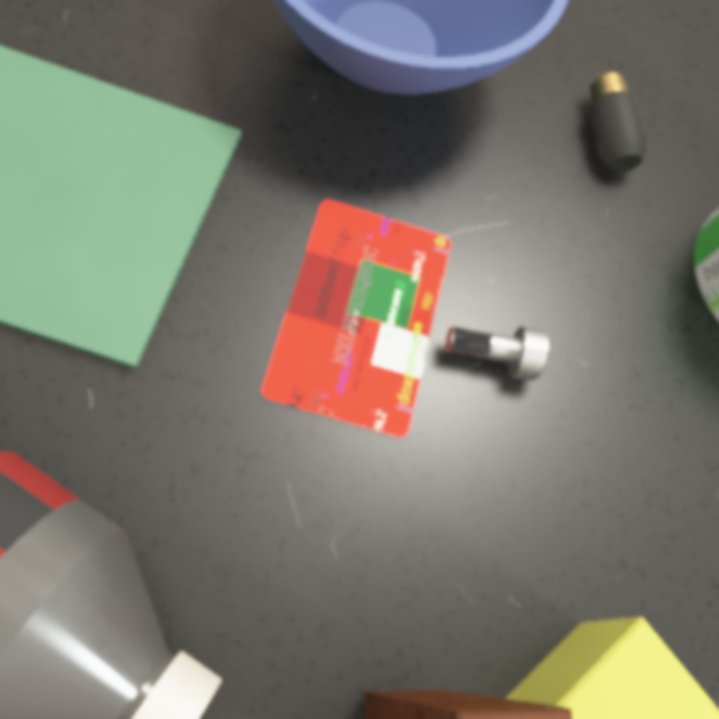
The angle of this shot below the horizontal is 67 degrees.
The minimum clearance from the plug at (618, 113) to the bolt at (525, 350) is 91 mm.
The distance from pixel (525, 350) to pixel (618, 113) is 123 mm.
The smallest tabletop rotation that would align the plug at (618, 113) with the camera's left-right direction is 85 degrees.
